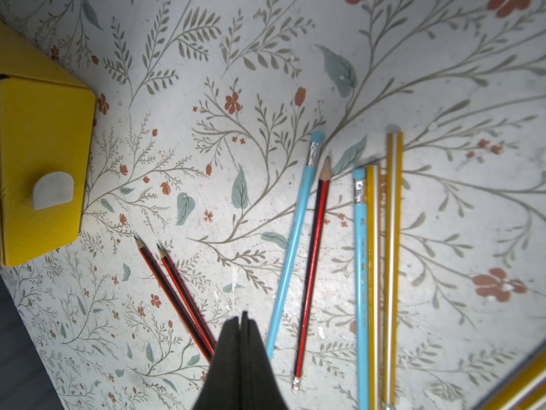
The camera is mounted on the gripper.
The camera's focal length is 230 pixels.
How far apart are pixel [201, 126] and pixel [258, 54] in real space, point to point? 6.3 centimeters
Locate any lone dark red pencil with one point. [312, 269]
What is the Euclidean distance between pixel [355, 310] and the single light blue pencil at pixel [291, 248]? 5.9 centimeters
